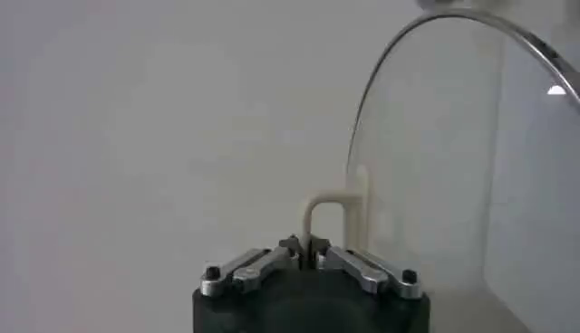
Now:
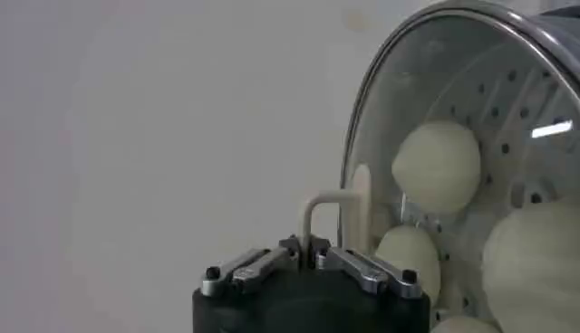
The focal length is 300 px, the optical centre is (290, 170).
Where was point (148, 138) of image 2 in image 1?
out of view
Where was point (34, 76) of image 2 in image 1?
out of view
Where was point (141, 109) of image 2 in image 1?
out of view
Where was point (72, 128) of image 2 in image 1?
out of view
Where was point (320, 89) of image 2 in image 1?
out of view
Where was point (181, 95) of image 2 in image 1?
out of view
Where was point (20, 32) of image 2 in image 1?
out of view
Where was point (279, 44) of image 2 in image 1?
out of view
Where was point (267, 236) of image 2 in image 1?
[315, 17]
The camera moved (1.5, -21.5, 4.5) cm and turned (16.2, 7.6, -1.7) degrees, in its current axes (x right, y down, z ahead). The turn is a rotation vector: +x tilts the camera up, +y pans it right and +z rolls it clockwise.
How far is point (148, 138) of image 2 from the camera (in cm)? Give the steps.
Match in image 1: out of view, so can't triangulate
Depth ≈ 48.3 cm
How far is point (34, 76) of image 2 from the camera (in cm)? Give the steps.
Match in image 1: out of view, so can't triangulate
Depth ≈ 47.6 cm
